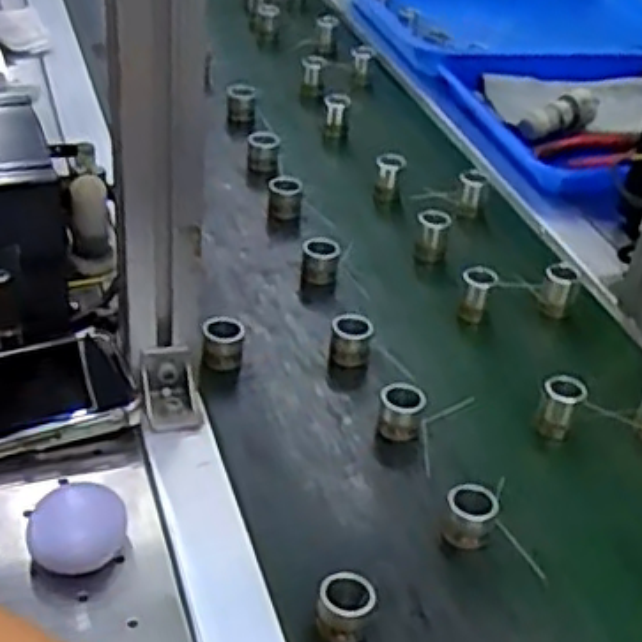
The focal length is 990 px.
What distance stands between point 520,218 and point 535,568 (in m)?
0.355

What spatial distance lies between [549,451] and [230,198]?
304 mm

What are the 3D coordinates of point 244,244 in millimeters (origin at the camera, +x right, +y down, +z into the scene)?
(-56, -53, 723)

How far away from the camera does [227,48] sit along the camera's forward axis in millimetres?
968

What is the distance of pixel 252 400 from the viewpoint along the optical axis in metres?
0.592

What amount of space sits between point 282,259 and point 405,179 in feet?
0.446

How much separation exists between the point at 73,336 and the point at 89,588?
0.176 meters

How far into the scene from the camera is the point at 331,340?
0.629 metres

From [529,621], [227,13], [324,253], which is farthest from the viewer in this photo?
[227,13]

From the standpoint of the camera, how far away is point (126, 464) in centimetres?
54.2

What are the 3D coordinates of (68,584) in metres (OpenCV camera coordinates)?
(-0.119, 0.124, 0.450)

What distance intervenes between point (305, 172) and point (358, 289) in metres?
0.152

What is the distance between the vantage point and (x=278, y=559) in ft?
1.592

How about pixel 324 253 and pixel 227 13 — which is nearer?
pixel 324 253

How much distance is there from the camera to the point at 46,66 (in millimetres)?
924

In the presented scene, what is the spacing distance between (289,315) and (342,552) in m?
0.211

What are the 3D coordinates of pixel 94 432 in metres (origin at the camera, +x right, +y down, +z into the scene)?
(-0.123, 0.061, 0.530)

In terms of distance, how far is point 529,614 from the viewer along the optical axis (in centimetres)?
46.9

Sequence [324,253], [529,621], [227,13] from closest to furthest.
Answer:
[529,621]
[324,253]
[227,13]

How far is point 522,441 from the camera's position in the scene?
593mm

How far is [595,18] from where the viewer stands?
1233 mm

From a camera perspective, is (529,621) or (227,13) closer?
(529,621)
